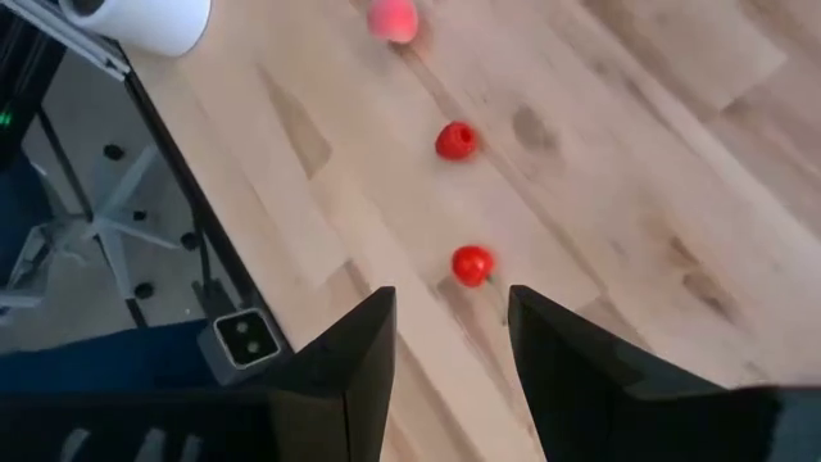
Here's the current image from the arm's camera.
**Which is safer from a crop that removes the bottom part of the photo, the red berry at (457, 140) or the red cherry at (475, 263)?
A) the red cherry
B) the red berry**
B

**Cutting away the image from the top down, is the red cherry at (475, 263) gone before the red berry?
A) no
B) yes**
A

